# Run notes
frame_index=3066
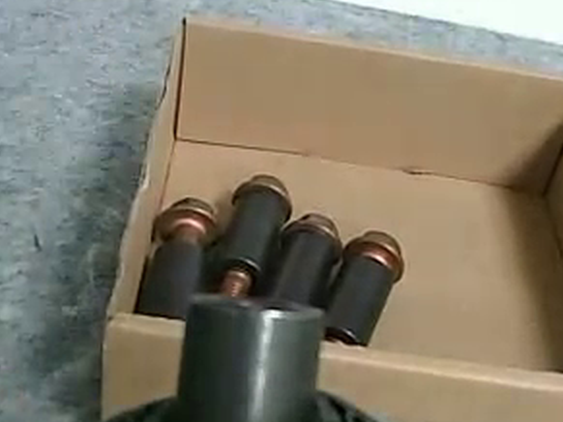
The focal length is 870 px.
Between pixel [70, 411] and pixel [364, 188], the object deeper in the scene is pixel [364, 188].
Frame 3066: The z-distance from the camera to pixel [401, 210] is 32.3 centimetres.
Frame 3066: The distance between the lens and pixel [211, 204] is 30.7 centimetres.
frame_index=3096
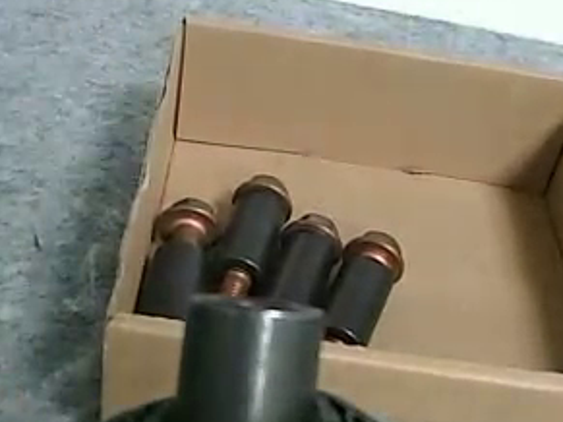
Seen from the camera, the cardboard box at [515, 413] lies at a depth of 20.5 centimetres.
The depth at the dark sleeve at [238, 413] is 11.5 centimetres.
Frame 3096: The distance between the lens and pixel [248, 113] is 32.0 centimetres.
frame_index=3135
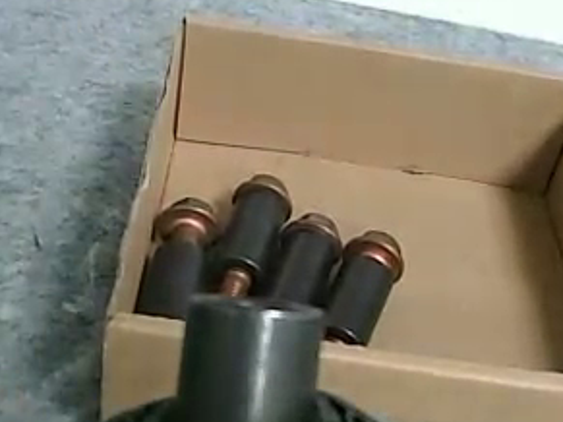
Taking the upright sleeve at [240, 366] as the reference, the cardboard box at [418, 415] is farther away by 8.9 centimetres.
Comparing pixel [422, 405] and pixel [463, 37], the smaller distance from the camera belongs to pixel [422, 405].
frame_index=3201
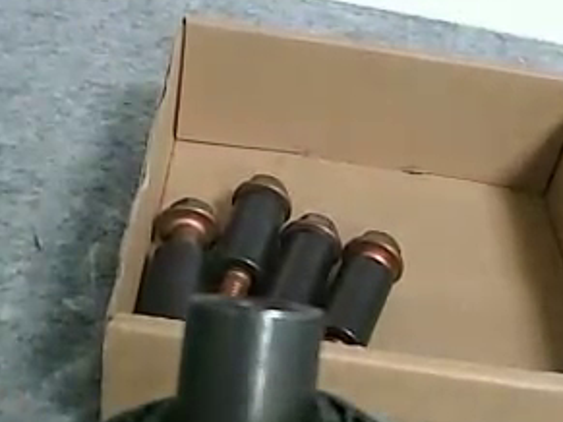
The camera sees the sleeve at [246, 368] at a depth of 11.5 centimetres.
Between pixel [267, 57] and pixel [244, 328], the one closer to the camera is pixel [244, 328].
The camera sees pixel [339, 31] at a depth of 42.5 centimetres.
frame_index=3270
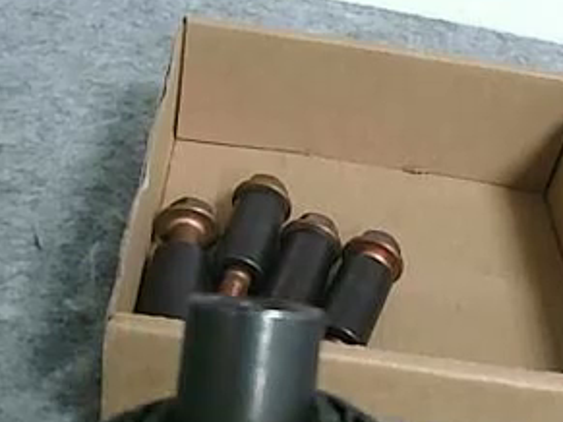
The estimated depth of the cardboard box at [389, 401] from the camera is 20.1 centimetres.
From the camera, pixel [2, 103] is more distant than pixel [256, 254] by 6.8 centimetres.
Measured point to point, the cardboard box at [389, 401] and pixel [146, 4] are 26.9 centimetres apart.
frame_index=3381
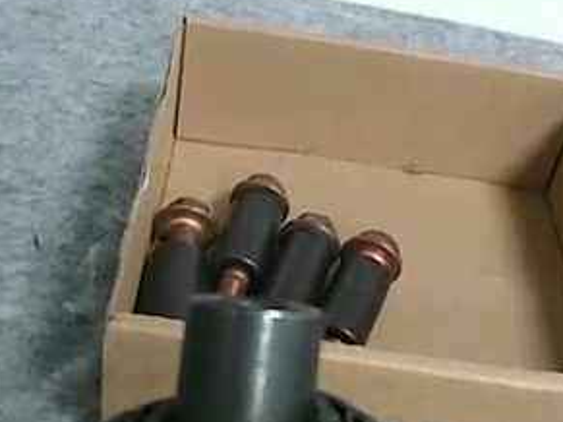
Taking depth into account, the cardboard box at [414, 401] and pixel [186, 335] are 9.6 centimetres apart.
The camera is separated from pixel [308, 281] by 26.3 centimetres.
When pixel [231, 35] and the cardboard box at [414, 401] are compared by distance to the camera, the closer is the cardboard box at [414, 401].
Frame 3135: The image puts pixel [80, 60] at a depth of 36.7 centimetres.
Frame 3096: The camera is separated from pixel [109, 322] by 19.2 centimetres.
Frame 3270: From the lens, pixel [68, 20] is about 38.9 centimetres away.
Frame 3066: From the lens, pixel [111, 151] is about 32.4 centimetres away.
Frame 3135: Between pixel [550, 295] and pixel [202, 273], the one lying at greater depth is pixel [550, 295].
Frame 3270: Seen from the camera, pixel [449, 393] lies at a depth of 19.9 centimetres.
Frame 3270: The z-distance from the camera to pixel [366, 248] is 27.6 centimetres.
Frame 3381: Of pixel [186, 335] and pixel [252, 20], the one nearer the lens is pixel [186, 335].
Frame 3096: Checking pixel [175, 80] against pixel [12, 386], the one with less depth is pixel [12, 386].
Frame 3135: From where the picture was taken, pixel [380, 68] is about 31.1 centimetres away.
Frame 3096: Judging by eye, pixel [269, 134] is 32.6 centimetres from the camera.
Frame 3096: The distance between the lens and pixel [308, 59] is 30.8 centimetres.
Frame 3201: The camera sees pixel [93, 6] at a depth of 40.2 centimetres.
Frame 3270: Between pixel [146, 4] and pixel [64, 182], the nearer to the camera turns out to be pixel [64, 182].
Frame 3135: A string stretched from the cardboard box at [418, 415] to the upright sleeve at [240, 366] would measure 10.1 centimetres.
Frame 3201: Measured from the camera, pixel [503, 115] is 32.6 centimetres away.
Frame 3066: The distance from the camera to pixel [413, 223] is 31.8 centimetres.
